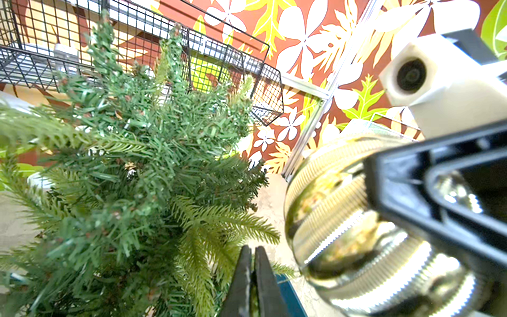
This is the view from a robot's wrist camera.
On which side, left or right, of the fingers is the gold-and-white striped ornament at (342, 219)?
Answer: right
